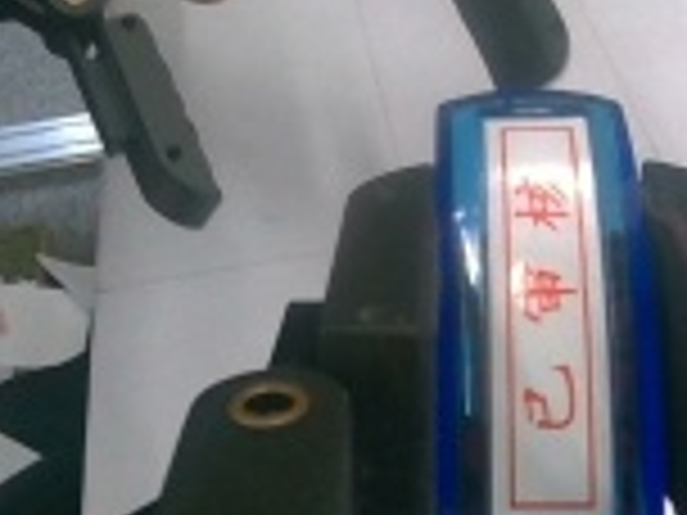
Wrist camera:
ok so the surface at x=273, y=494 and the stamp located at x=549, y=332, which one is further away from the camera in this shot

I think the stamp located at x=549, y=332.

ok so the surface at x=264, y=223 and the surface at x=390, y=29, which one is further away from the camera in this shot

I think the surface at x=390, y=29.

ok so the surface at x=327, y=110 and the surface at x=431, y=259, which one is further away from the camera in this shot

I think the surface at x=327, y=110.

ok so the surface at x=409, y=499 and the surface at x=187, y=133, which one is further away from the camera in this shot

I think the surface at x=187, y=133.

